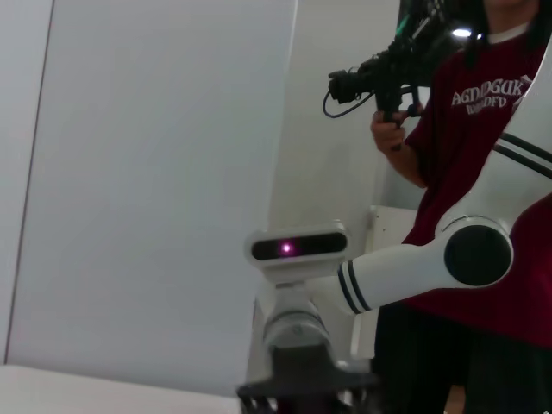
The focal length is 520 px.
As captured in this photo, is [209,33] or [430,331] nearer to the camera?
[209,33]

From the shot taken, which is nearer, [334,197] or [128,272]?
[128,272]

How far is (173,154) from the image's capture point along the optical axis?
0.837 meters

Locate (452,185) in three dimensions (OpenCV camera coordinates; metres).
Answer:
(0.353, -0.046, 1.025)

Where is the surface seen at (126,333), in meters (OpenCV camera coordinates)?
(-0.234, 0.202, 0.859)

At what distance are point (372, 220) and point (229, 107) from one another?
115.3cm

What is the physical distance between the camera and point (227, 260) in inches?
34.07

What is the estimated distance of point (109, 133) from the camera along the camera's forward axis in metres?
0.822

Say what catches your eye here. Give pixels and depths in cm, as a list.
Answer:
- person (457, 142): 102.1 cm

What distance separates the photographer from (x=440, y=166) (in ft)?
3.473

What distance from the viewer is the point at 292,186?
1841mm

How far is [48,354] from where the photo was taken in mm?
853

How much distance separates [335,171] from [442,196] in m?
0.834

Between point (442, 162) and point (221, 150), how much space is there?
471 millimetres

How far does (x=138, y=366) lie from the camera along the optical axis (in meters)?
0.863

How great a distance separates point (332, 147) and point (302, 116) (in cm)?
15.1

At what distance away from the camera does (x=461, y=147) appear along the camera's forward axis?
3.326ft

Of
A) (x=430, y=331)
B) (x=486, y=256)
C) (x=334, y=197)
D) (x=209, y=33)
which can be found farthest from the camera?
(x=334, y=197)
